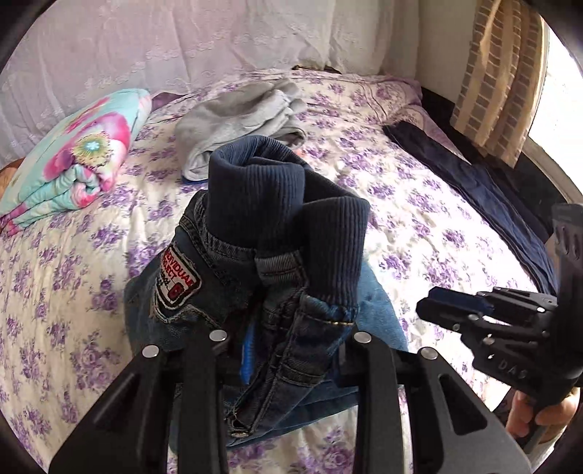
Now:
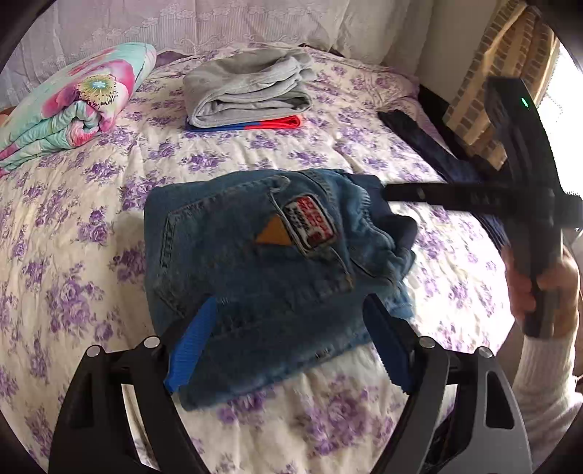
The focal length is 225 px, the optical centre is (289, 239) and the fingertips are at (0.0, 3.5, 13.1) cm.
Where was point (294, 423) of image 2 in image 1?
[290, 470]
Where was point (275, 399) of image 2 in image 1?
[273, 450]
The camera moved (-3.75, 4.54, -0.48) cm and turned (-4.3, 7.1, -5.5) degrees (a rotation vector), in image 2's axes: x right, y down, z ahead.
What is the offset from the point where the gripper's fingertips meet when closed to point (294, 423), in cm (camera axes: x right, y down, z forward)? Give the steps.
In image 1: (290, 470)
Lens distortion: too large to triangulate
Estimated depth ≈ 13.5 cm
Right of the camera ≈ 0.4 cm
Down from the camera ≈ 14.8 cm
From the fingertips = (right, down, depth) − fingertips = (0.4, 14.8, 13.5) − (0.0, 3.5, 13.1) = (0.4, 11.3, 0.4) cm
Between the fingers? no
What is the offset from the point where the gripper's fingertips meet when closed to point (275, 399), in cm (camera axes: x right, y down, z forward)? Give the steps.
In image 1: (273, 450)
Lens distortion: too large to triangulate
Estimated depth ≈ 14.7 cm
Right of the camera ≈ -1.2 cm
Down from the camera ≈ 12.9 cm
From the fingertips = (right, down, depth) − fingertips = (-1.2, 12.9, 14.7) − (0.0, 3.5, 13.1) = (-1.2, 9.4, 1.6) cm
Between the fingers? no
